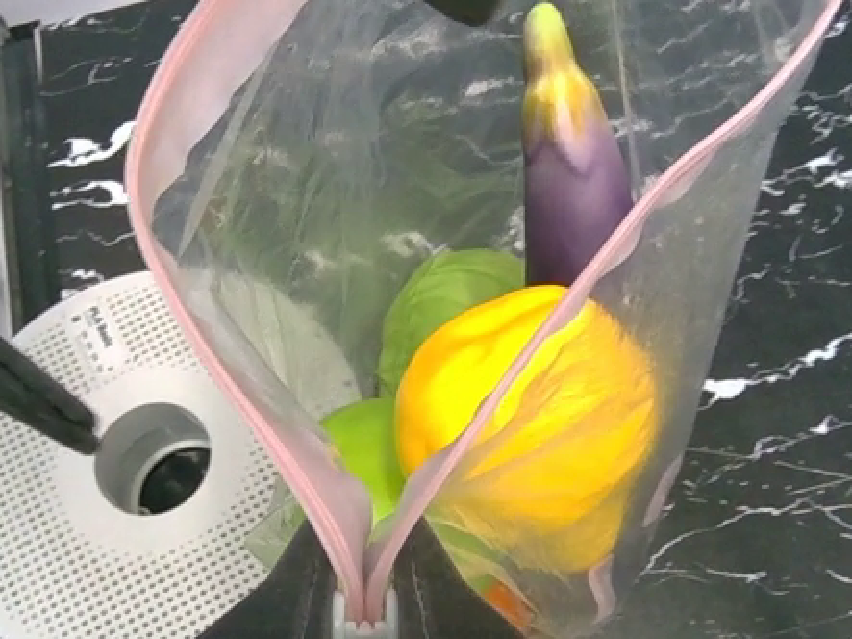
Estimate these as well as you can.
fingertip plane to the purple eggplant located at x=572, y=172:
0.120 meters
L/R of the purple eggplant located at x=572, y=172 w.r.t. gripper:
right
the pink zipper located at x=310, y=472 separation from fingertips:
0.030 meters
